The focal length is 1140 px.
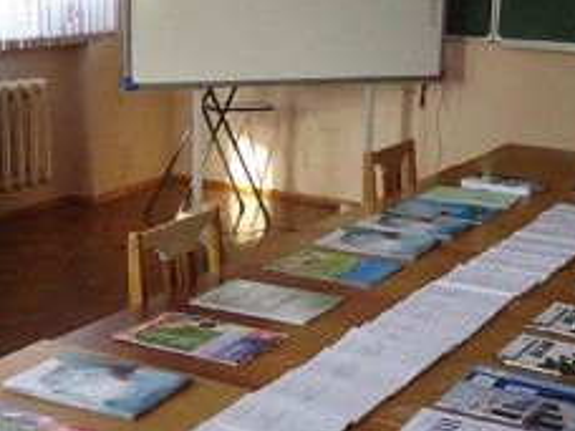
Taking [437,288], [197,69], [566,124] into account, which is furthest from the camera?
[566,124]

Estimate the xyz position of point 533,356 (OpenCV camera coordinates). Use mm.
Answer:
(456, 263, 2142)

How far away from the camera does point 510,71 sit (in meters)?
6.01

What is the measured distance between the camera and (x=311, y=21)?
5.21 metres

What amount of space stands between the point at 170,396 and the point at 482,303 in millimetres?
821

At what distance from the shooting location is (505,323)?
2333mm

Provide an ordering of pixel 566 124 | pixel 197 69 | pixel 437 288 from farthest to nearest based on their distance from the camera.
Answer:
pixel 566 124 → pixel 197 69 → pixel 437 288

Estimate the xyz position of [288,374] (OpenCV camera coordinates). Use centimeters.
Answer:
(0, 28, 200)

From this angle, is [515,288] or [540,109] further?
[540,109]

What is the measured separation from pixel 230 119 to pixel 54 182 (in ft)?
3.78

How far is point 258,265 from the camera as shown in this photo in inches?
106

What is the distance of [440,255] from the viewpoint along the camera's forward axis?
9.28 feet

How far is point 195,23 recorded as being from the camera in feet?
16.0

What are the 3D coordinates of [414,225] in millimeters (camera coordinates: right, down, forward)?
(343, 28, 3100)

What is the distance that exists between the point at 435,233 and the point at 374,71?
8.51 feet

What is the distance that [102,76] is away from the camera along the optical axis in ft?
21.2

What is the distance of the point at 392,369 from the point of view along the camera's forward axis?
203 cm

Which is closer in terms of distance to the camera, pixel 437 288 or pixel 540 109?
pixel 437 288

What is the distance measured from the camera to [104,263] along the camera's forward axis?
5.31 metres

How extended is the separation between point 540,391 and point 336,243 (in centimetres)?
103

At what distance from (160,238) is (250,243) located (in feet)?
10.7

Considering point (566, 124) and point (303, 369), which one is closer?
point (303, 369)

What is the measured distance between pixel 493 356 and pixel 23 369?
86 cm
